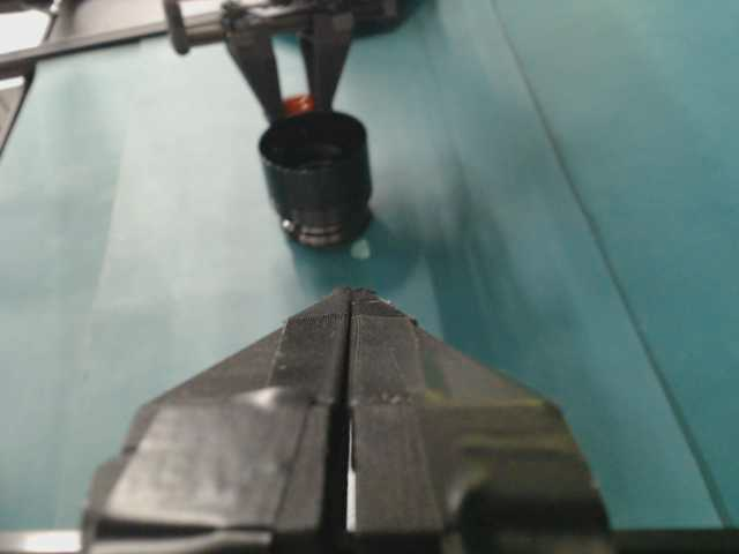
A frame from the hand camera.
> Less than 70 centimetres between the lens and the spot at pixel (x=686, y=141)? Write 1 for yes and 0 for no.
1
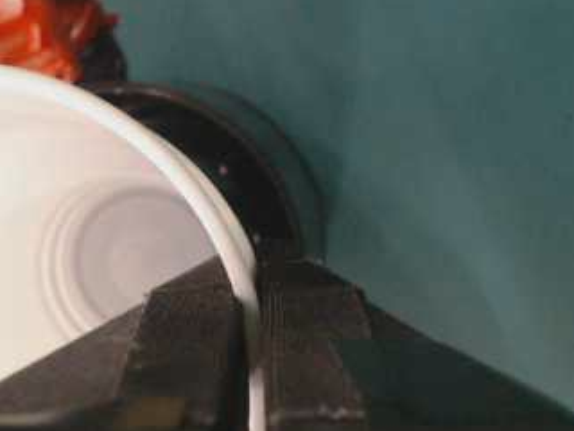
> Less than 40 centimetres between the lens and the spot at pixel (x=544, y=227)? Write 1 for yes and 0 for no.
1
